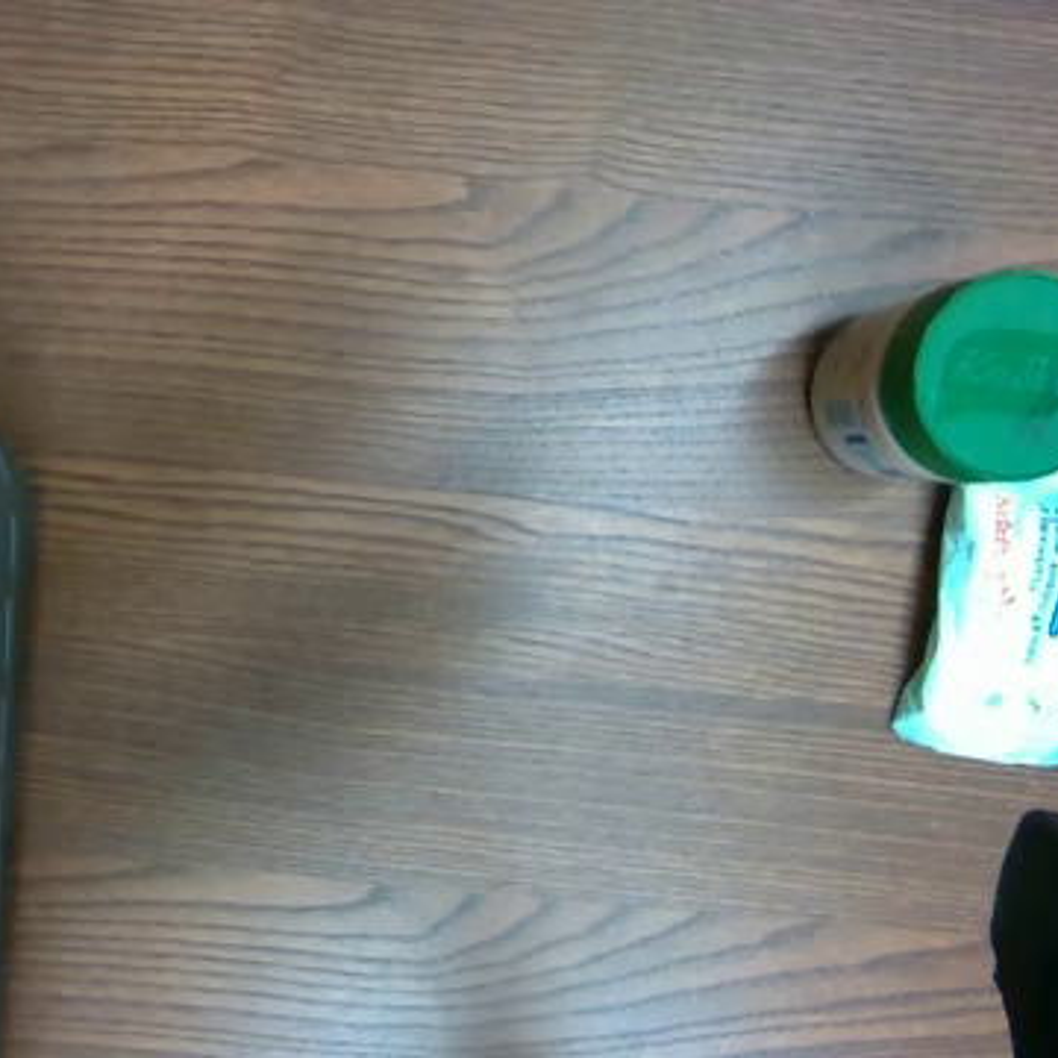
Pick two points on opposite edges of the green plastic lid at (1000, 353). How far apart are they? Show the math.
Physical span: about 6.3 cm
Endpoints: (1000, 274), (1000, 480)
Apparent span = 480 - 274 = 206 px
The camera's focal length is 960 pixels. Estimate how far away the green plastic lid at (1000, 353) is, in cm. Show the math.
Depth = focal length * physical span / apparent span = 960 * 6.3 / 206 = 29.4 cm
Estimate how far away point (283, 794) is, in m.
0.389
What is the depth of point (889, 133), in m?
0.370
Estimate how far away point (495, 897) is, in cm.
39.1
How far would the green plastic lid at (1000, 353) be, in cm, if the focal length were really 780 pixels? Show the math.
Depth = focal length * physical span / apparent span = 780 * 6.3 / 206 = 23.9 cm
